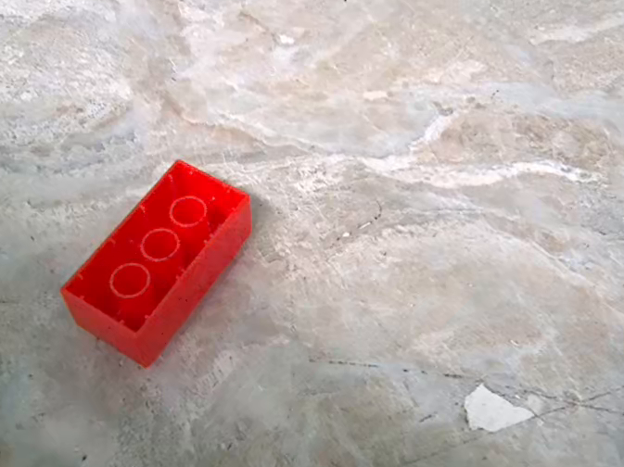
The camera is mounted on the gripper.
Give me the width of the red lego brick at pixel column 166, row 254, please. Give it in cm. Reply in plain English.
To fit around the red lego brick at pixel column 166, row 254, the fingers should spread 3.6 cm.
